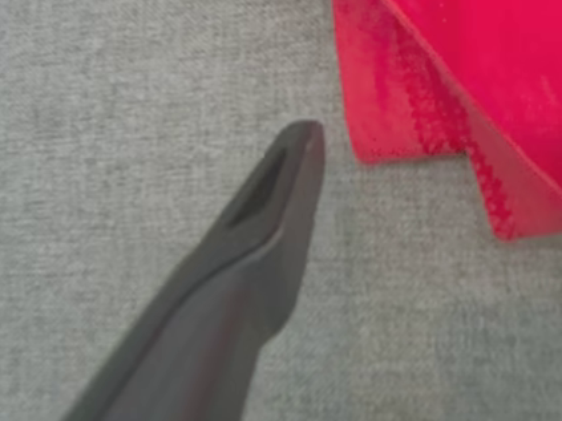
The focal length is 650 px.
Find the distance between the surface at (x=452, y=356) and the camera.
11.2 cm

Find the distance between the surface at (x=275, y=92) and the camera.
12.6 cm

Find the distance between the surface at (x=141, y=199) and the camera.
13.7 cm

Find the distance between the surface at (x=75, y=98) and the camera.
14.6 cm

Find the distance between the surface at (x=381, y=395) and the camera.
11.8 cm

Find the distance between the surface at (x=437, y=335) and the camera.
11.3 cm

